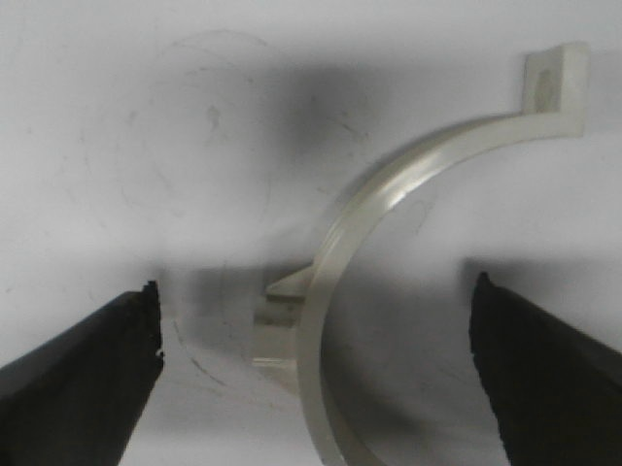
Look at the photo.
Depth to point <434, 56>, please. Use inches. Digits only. 4.9
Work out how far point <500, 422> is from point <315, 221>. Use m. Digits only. 0.064
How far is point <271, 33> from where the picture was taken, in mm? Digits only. 125
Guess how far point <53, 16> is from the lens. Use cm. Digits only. 12.5
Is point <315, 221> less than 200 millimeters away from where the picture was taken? Yep.
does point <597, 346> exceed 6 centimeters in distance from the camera Yep.
